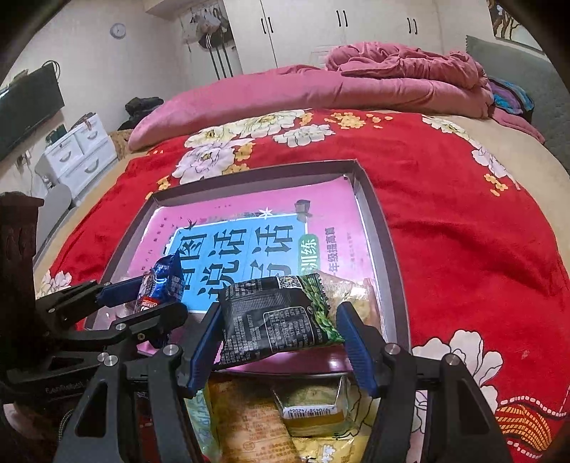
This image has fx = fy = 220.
The spot at pixel column 290, row 232 is how far from the spot at pixel column 265, row 202, in centimetres? Leave out the unit.
6.2
Say how much deeper the spot at pixel column 265, row 202 sits than the spot at pixel column 290, row 232. In centimetres, please. Leave out the unit.
3.8
How far does the spot at pixel column 333, row 164 lie from the point of view of this shot, in centimetres? Leave out the unit.
24.6
In terms of distance to the camera, which is greater: the spot at pixel column 167, row 189 or the spot at pixel column 250, row 246?
spot at pixel column 167, row 189
If I'm looking through this camera, how far away is the spot at pixel column 111, row 252, in centimetres? Leave out the unit.
26.4
the camera and the spot at pixel column 203, row 180 less than 14 centimeters apart? (Y/N)
N
